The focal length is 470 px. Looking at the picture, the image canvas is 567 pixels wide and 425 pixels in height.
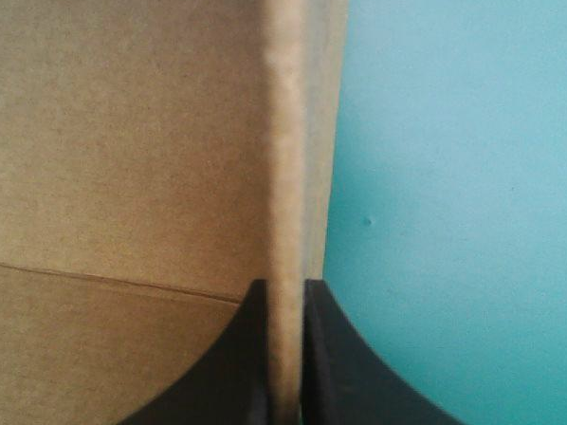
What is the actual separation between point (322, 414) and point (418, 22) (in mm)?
195

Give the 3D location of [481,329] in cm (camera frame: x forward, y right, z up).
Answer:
(23.2, 9.6, -5.7)

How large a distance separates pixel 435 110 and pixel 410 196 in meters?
0.042

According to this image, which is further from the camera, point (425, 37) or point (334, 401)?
point (425, 37)

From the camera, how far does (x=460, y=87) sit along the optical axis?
0.217m

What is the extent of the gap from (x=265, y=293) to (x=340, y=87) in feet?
0.461

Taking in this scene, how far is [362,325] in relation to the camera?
23.8cm

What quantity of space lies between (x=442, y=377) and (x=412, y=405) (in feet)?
0.613

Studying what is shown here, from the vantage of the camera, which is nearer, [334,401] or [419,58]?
[334,401]

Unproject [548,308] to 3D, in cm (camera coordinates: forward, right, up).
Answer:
(22.8, 12.6, -4.6)

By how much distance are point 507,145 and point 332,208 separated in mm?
86

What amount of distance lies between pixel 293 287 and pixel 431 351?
0.521 ft

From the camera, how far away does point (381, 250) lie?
0.230 m

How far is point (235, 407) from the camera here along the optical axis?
0.223 feet

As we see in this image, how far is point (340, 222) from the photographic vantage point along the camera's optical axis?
23.1cm

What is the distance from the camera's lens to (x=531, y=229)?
223 mm

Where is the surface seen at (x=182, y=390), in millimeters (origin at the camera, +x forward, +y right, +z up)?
(73, -15, -27)

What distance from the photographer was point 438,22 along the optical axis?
0.705ft

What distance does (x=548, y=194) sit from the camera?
0.220 m

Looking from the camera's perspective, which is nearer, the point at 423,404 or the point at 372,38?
the point at 423,404

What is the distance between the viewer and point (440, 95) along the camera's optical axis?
0.219 meters
